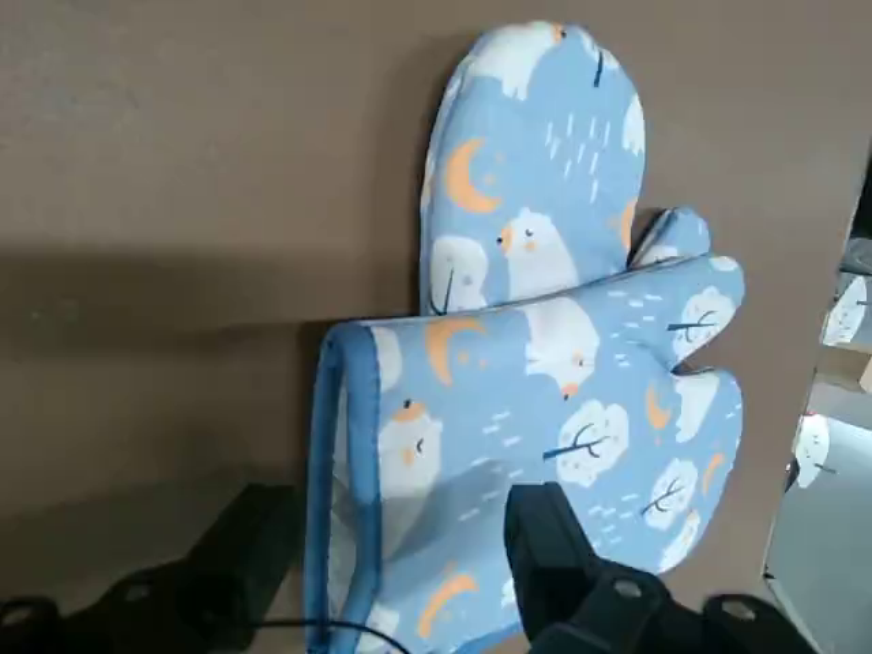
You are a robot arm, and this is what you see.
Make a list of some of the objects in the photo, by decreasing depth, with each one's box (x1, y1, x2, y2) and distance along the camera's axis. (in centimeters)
1. blue oven mitt: [420, 22, 710, 315]; 18.8 cm
2. blue oven mitt: [305, 255, 744, 653]; 16.0 cm

